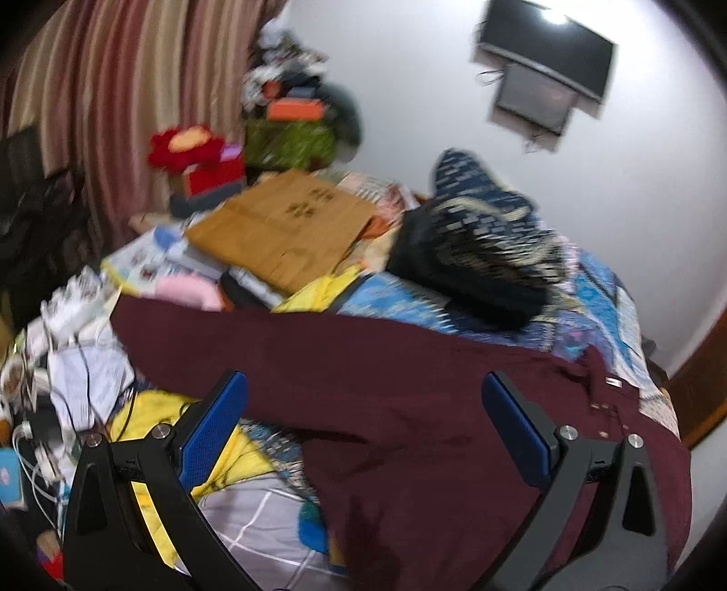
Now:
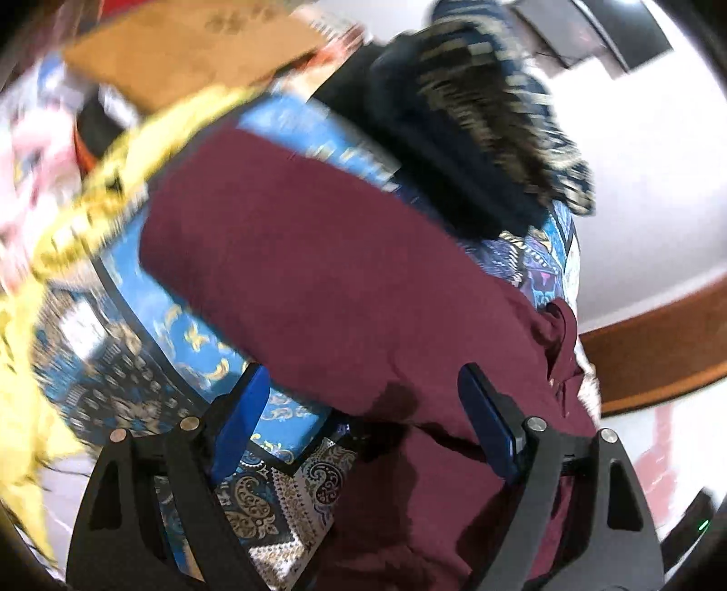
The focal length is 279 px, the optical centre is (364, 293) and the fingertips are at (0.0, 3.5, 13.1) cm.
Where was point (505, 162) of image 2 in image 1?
[501, 275]
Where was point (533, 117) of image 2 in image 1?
[499, 244]
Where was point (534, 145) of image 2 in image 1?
[506, 259]
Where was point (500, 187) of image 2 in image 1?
[506, 290]
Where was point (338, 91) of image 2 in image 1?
[399, 262]
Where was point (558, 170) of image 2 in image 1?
[532, 264]
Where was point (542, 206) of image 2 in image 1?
[540, 289]
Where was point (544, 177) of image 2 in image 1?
[523, 273]
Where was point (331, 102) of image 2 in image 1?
[397, 270]
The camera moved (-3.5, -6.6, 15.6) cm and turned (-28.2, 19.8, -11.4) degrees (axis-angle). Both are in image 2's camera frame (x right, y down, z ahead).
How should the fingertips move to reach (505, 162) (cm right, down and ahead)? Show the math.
Same point in image 1: (501, 275)
Lens distortion: too large to triangulate
Depth ≈ 19.4 cm
Right of the camera ≈ 11.9 cm
Down from the camera ≈ -11.0 cm
From the fingertips = (right, down, depth) - fingertips = (11.9, -11.0, 19.4) - (0.0, 3.5, 13.1) = (11.9, -14.5, 6.3) cm
Between the fingers? no
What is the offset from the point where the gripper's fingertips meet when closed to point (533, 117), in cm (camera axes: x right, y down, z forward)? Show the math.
Same point in image 1: (499, 244)
Lens distortion: too large to triangulate
Depth ≈ 14.0 cm
Right of the camera ≈ 11.9 cm
Down from the camera ≈ -12.4 cm
From the fingertips = (right, down, depth) - fingertips = (11.9, -12.4, 14.0) - (0.0, 3.5, 13.1) = (11.9, -15.9, 0.9) cm
Between the fingers? no
